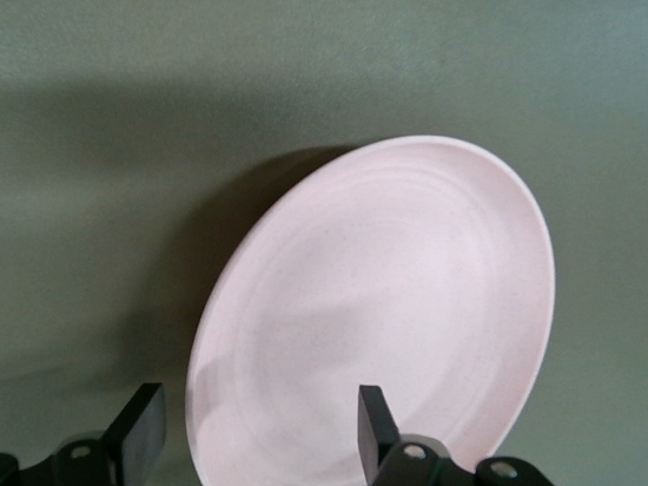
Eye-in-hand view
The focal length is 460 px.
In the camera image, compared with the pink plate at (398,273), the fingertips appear lower.
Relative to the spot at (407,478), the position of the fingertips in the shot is higher.
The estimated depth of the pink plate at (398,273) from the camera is 9 inches.
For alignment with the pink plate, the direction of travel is right.
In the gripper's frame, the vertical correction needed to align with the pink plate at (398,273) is 2 inches up.
